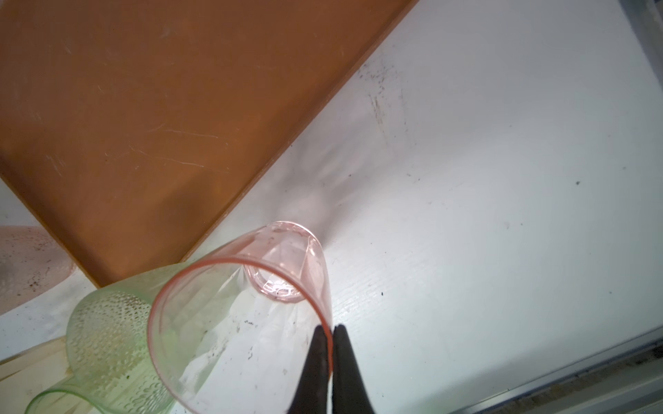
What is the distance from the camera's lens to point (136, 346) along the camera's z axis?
15.9cm

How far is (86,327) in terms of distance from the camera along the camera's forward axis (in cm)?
13.3

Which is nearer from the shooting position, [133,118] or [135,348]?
[135,348]

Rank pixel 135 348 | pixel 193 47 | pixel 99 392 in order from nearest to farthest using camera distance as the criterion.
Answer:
pixel 99 392 → pixel 135 348 → pixel 193 47

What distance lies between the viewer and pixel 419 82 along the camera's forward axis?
166 mm

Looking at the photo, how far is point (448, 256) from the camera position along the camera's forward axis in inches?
6.97

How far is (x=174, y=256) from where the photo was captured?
0.202 metres

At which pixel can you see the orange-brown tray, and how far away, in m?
[143, 107], 0.190 m

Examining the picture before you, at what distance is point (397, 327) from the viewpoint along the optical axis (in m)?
0.189

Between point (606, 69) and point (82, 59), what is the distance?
1.277ft

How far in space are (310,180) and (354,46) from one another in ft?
0.313

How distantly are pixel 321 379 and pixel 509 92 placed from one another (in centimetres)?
19.6

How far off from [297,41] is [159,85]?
11.7 cm

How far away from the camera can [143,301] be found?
12.3cm

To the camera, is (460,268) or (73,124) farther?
(73,124)

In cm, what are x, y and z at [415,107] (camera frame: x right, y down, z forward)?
(6.1, -6.5, 16.8)

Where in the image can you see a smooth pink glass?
[243, 315]

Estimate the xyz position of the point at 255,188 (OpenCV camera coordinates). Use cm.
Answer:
(-6.1, -1.1, 19.0)

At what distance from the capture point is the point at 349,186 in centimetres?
18.0
